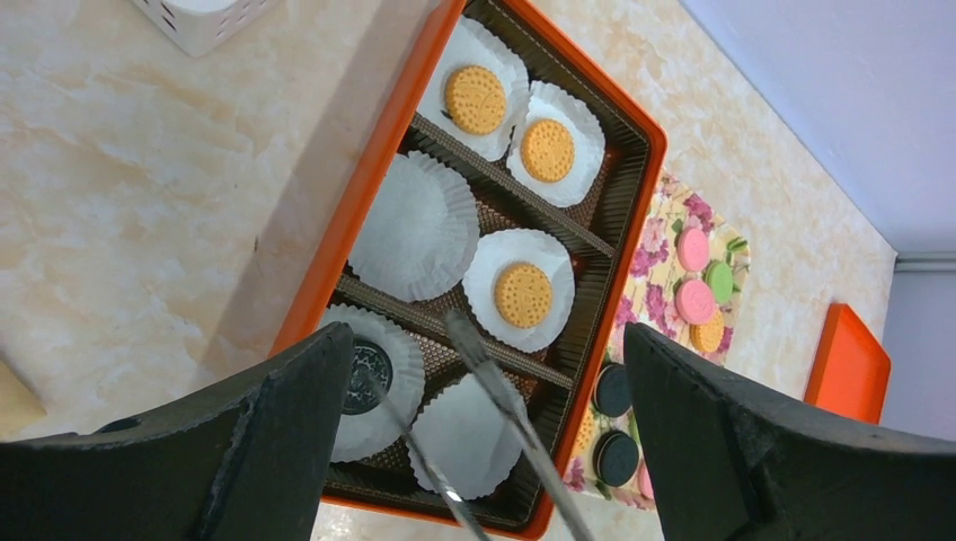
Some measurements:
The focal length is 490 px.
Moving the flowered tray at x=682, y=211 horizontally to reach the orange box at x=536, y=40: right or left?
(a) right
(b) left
b

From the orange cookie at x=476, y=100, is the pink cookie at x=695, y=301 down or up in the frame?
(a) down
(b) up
a

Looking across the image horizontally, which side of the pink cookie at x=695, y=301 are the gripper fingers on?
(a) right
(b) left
b

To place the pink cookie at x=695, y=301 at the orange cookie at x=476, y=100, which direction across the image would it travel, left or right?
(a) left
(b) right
a

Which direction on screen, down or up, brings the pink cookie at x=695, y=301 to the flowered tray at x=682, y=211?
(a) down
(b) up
b

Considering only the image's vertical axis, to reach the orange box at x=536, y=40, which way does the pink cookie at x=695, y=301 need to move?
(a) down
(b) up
b

